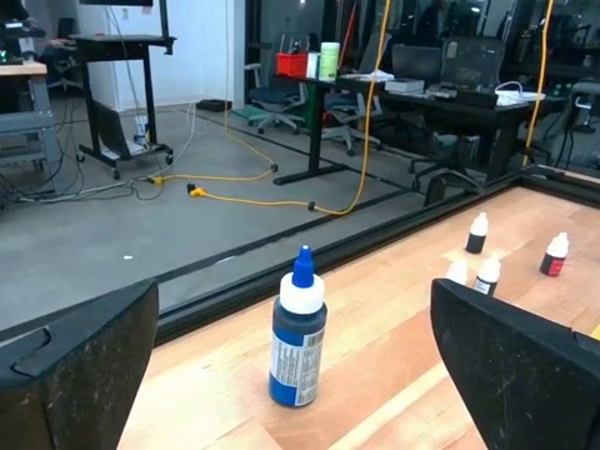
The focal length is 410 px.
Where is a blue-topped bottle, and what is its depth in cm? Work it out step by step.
Location: (296, 330)
Endpoints: (273, 325), (324, 328)
Apparent size = √((324 - 273)² + (328 - 325)²) = 51 px
Actual size ≈ 3.2 cm
Distance from the camera = focal length × actual size / apparent size = 410 × 3.2 / 51 = 25.7 cm
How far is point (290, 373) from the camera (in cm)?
26.4
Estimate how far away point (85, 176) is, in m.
2.907
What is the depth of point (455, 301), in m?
0.093
